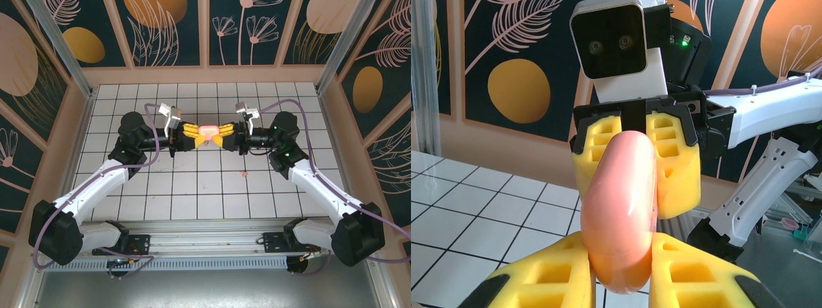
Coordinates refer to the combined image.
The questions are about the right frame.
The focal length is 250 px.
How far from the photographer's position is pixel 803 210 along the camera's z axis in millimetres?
856

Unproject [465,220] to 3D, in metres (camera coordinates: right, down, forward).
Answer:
(-0.317, 0.138, 0.535)

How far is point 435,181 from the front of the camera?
624mm

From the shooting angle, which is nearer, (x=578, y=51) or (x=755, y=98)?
(x=578, y=51)

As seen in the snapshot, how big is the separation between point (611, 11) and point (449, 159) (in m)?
0.757

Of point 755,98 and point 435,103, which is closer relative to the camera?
point 755,98

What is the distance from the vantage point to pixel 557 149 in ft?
2.512

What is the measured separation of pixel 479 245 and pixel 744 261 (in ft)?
1.998

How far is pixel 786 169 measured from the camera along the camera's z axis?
39.9 centimetres

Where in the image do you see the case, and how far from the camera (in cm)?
[620, 198], 7.2 cm

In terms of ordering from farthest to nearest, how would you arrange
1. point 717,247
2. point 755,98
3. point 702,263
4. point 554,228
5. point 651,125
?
point 554,228 > point 717,247 > point 755,98 > point 651,125 > point 702,263

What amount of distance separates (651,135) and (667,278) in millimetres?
86

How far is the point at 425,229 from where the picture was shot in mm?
490

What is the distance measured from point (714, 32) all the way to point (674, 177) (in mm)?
651

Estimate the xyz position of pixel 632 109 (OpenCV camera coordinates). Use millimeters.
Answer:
(12, -32, 174)

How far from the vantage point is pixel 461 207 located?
22.32 inches

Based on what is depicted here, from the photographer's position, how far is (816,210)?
870mm

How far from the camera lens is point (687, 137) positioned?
0.131 m
